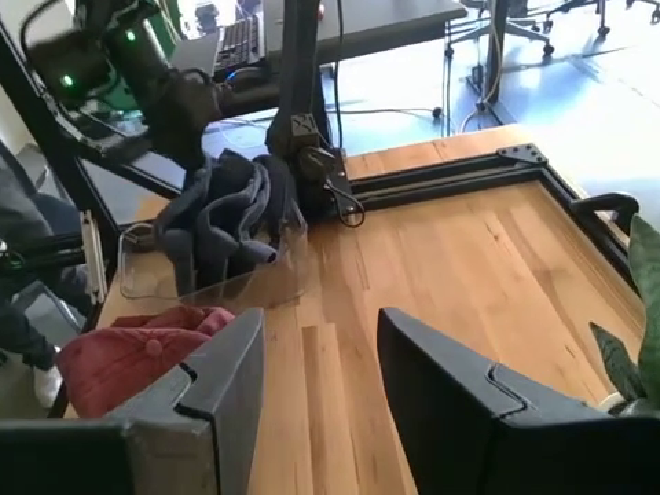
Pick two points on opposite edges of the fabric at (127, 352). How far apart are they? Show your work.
Actual size ≈ 14.4 cm
Edges: (68, 390), (196, 308)
Apparent size = √((196 - 68)² + (390 - 308)²) = 152 px
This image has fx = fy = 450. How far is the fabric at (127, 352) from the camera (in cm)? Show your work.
Distance = focal length × actual size / apparent size = 450 × 14.4 / 152 = 42.6 cm
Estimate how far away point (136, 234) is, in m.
0.783
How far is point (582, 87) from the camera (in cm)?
261.9
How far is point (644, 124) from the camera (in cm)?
222.9
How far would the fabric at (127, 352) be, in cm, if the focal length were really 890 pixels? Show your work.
Distance = focal length × actual size / apparent size = 890 × 14.4 / 152 = 84.3 cm
